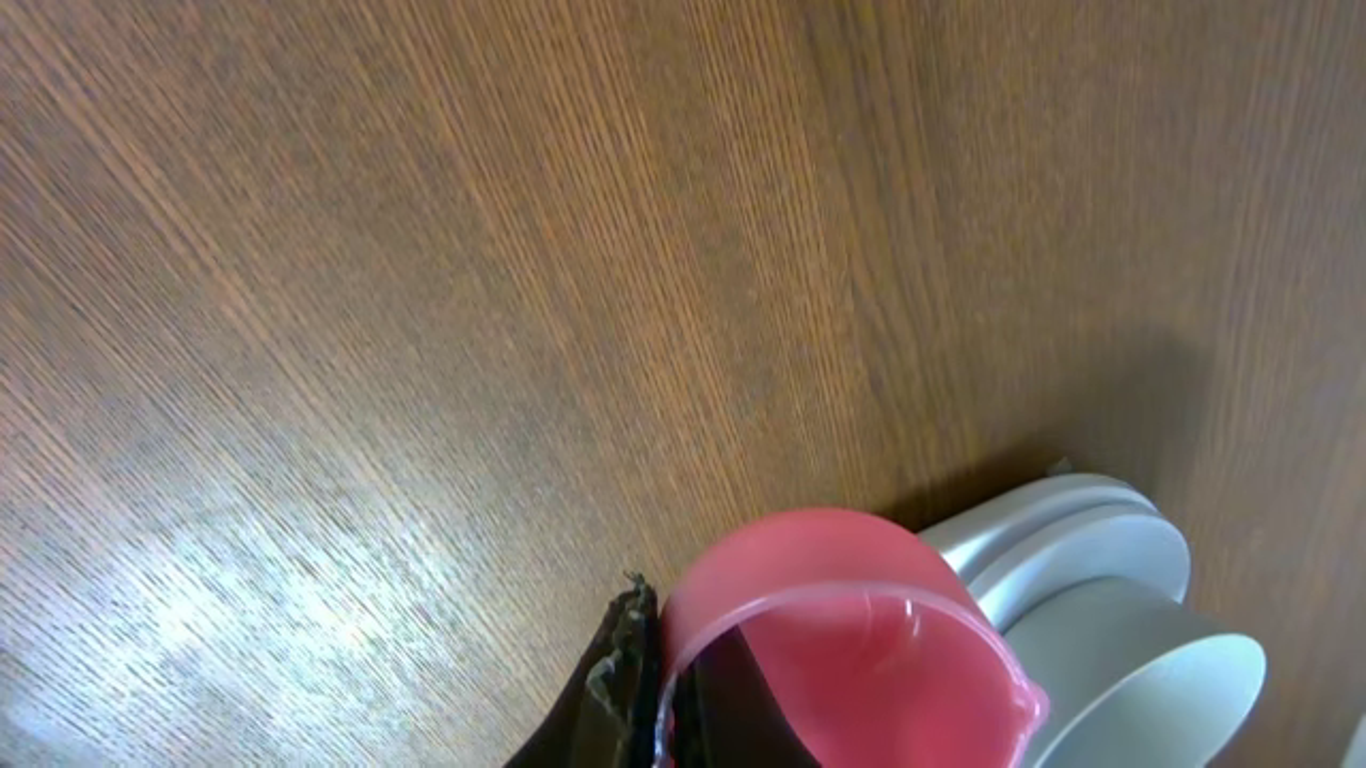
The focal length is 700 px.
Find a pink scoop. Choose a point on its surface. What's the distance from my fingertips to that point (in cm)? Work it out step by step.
Where the fingertips would meet: pixel (676, 630), depth ≈ 9.5 cm
Pink scoop: pixel (903, 692), depth ≈ 9.9 cm
Forward = object depth - fingertip depth = 9.9 - 9.5 = 0.4 cm
Right of the fingertips ≈ 3.2 cm
Down from the fingertips ≈ 1.0 cm
Distance = √(forward² + right² + down²) = √(0.4² + 3.2² + 1.0²) = 3.4 cm
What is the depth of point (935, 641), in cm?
9.5
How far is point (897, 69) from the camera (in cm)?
20.5
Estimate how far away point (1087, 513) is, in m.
0.28
